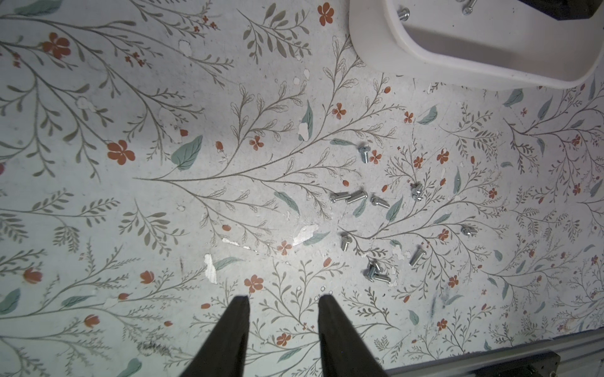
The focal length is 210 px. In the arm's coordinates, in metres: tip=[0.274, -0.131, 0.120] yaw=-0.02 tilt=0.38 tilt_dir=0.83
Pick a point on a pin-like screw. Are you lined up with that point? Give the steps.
Pin-like screw: pixel (347, 240)
Spot straight below the gripper: (257, 220)
Gap right in the image: about 0.093 m
Gap up in the image: about -0.026 m
Image right, in the arm's axes = (cos(yaw), sin(yaw)) = (cos(-0.02), sin(-0.02)) = (1.000, -0.020)
Image up, in the arm's axes = (-sin(yaw), cos(yaw)) = (0.020, 1.000)
Move = gap right * image right + gap up * image up = 0.093 * (1.000, -0.020) + (-0.026) * (0.020, 1.000) = (0.092, -0.028) m
Goal = tip + move = (0.274, -0.131) + (0.092, -0.028) = (0.366, -0.159) m
Distance to move = sqrt(0.092^2 + (-0.028)^2) = 0.096 m
Lined up (within 0.02 m)? 0.096 >= 0.02, so no
